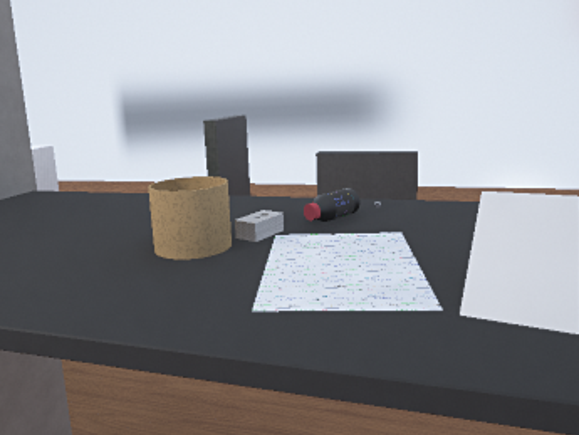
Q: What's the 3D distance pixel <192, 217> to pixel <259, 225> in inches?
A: 5.1
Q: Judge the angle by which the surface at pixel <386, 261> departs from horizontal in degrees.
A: 0
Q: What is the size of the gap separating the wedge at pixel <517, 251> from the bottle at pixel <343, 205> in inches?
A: 11.4
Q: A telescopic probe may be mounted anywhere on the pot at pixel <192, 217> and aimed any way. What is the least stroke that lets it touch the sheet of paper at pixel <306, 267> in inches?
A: 2.6
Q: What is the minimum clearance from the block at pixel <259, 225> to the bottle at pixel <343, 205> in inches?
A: 2.0
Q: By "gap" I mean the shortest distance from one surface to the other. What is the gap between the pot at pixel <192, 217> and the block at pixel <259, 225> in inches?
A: 0.5
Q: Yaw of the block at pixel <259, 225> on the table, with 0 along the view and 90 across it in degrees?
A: 36
